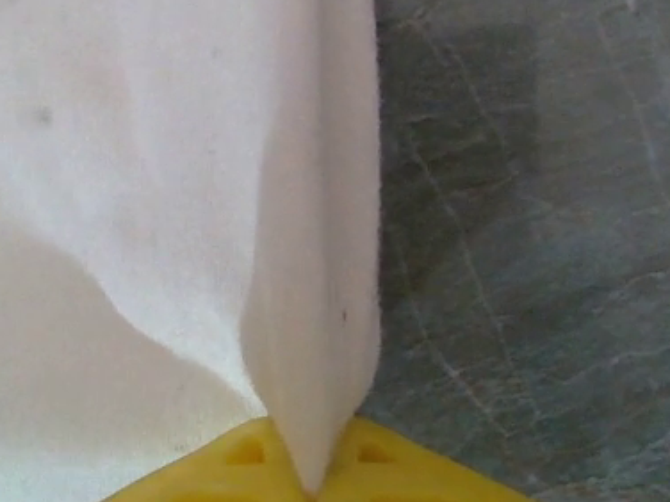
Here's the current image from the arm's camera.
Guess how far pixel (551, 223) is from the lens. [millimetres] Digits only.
104
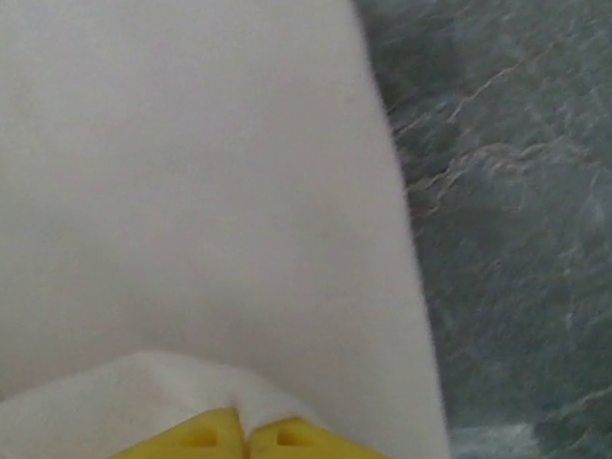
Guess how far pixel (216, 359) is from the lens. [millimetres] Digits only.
142
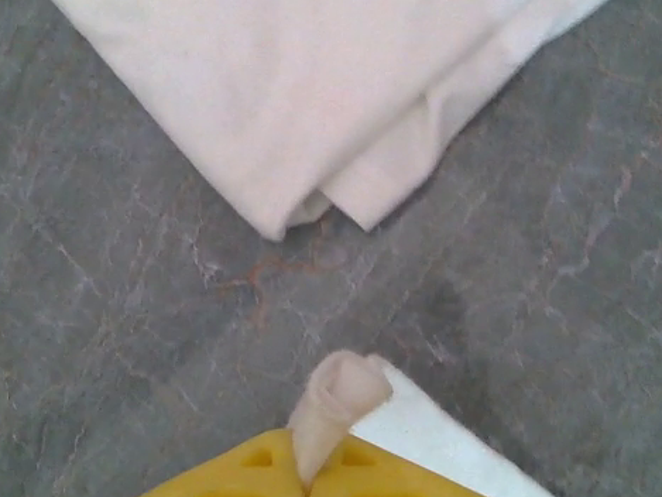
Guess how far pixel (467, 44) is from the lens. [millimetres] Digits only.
209
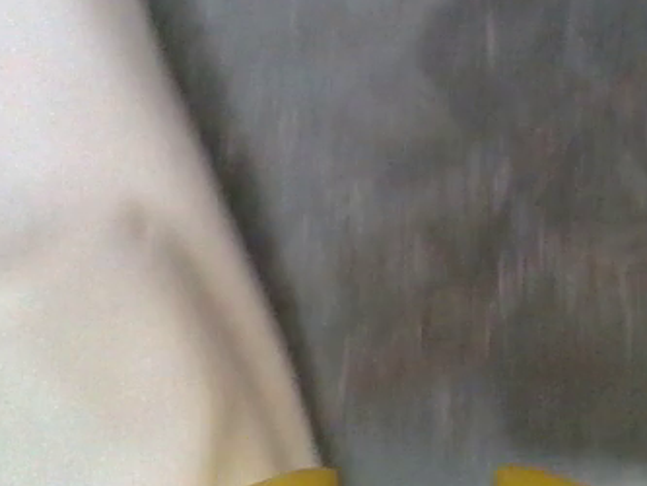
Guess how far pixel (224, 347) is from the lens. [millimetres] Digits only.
107
